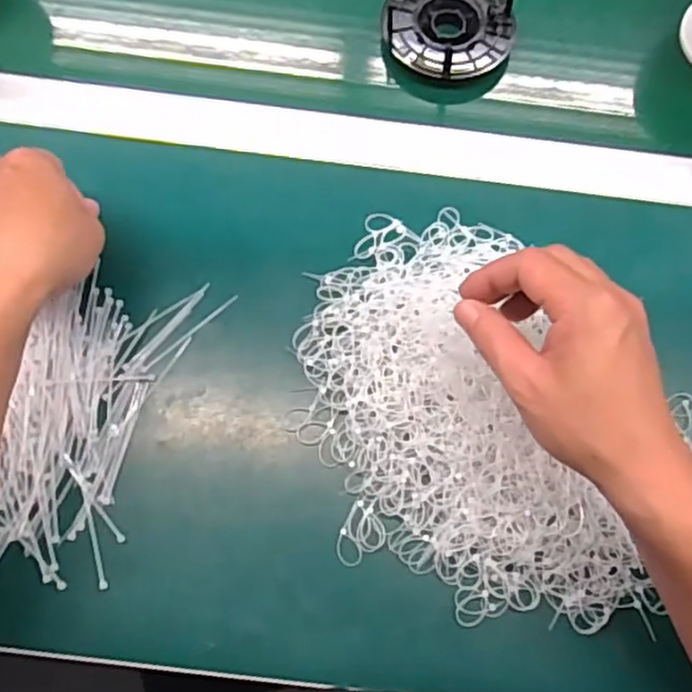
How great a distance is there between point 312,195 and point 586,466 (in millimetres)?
277

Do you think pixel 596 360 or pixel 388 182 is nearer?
pixel 596 360

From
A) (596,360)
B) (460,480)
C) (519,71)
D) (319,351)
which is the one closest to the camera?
(596,360)

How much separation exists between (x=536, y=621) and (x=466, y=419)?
12.7 centimetres

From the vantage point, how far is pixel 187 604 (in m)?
0.408

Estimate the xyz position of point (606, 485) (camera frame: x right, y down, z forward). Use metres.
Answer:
(0.120, 0.064, 0.297)

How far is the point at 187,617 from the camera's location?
0.406 metres

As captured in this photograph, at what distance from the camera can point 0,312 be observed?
356 millimetres

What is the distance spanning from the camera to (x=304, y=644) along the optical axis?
39.9 cm

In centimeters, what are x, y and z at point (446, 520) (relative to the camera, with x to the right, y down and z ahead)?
(6.1, 10.5, 39.9)

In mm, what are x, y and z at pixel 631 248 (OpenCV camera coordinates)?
(202, -69, 457)

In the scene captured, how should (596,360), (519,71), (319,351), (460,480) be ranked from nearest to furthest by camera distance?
(596,360) → (460,480) → (319,351) → (519,71)

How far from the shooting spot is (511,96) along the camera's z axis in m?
0.512

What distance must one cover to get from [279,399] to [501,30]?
12.81 inches

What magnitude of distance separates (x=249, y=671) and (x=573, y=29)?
20.36 inches

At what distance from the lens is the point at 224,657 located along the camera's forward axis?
1.313 ft

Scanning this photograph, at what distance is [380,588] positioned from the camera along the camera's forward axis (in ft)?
1.314

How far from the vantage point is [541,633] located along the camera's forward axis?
387 mm

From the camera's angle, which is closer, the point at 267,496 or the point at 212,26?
the point at 267,496

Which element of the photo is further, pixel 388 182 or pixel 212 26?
pixel 212 26

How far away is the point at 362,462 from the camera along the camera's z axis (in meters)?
0.417

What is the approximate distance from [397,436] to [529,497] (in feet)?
0.286

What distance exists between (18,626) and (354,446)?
0.707 ft
